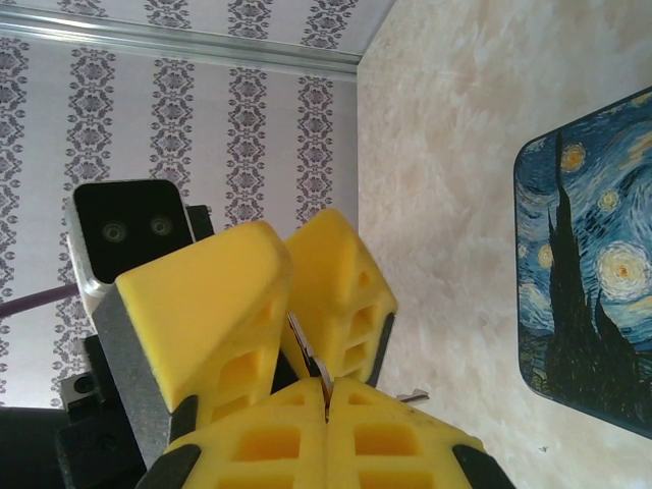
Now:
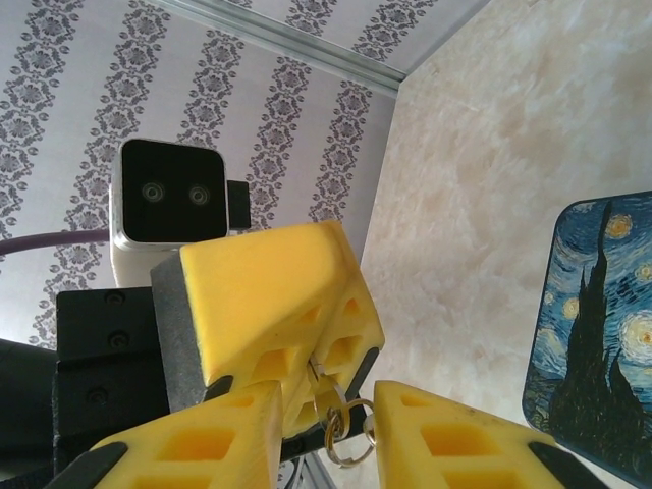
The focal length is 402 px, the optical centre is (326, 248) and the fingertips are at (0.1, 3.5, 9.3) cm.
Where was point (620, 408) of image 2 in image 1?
[613, 353]
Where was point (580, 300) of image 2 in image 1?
[551, 245]
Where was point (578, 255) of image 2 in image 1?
[540, 198]
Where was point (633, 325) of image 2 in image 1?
[607, 261]
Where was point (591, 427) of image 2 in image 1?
[589, 380]
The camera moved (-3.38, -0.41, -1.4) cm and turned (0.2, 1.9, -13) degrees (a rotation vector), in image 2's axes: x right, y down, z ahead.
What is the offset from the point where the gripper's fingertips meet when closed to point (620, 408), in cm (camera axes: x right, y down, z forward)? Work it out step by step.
In image 1: (613, 353)
Lens distortion: small
Corrected for the turn = (613, 353) rotated by (-0.2, -1.9, 13) degrees = (564, 411)
Parallax in x = 564 - 620 = -56 px
Pixels from centre = 564 - 326 = 238 px
Depth = (focal length · move right - pixels from centre · move ahead) / parallax = (402 · (-3.38) - 238 · (-1.4)) / (-56) = (-1358.76 - (-333.2)) / (-56) = -1025.56 / (-56) = 18.3 cm
Right of the camera ≈ 13.6 cm
Down from the camera ≈ 7.4 cm
From the fingertips = (right, down, depth) - fingertips = (13.6, 7.4, 18.3) - (0.1, 3.5, 9.3) = (13.5, 3.9, 9.0) cm
Between the fingers? no
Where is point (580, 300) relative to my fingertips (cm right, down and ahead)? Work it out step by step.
In image 1: (551, 245)
Lens distortion: small
Corrected for the turn = (551, 245) rotated by (-0.2, -1.9, 13) degrees = (529, 295)
Parallax in x = 529 - 580 = -51 px
Pixels from centre = 529 - 326 = 203 px
Depth = (focal length · move right - pixels from centre · move ahead) / parallax = (402 · (-3.38) - 203 · (-1.4)) / (-51) = (-1358.76 - (-284.2)) / (-51) = -1074.56 / (-51) = 21.1 cm
Right of the camera ≈ 13.5 cm
Down from the camera ≈ 2.7 cm
From the fingertips = (right, down, depth) - fingertips = (13.5, 2.7, 21.1) - (0.1, 3.5, 9.3) = (13.4, -0.8, 11.8) cm
Between the fingers? no
